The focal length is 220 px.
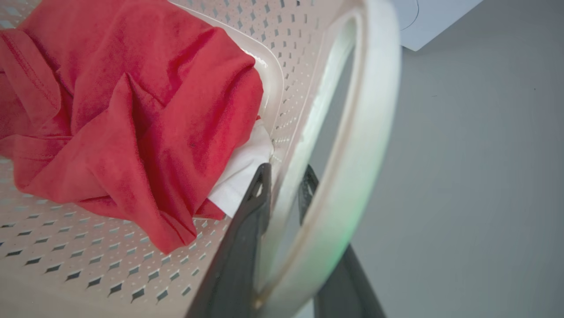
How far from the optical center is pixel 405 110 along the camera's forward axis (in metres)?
0.38

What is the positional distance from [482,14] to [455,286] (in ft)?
1.96

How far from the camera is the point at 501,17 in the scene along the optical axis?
48.0 cm

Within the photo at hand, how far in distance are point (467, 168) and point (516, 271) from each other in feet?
0.75

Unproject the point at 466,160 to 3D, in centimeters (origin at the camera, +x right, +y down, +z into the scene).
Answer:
(33.4, 0.6, 37.6)

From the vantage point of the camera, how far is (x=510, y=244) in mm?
391

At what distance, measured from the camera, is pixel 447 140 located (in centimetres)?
37.1

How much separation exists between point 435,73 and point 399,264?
35.3 centimetres

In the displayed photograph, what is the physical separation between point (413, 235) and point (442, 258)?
0.07 m

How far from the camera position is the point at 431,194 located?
0.37 metres

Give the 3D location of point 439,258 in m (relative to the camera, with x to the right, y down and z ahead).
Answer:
(0.293, 0.187, 0.385)

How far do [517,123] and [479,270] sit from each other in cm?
32.3

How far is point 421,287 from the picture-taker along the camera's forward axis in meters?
0.38

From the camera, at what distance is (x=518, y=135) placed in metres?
0.44

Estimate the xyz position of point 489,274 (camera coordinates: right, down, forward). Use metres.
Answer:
(0.397, 0.224, 0.385)

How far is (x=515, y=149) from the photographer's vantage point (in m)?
0.42

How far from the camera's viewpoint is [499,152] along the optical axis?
0.41m

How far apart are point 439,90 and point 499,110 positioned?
17.7cm
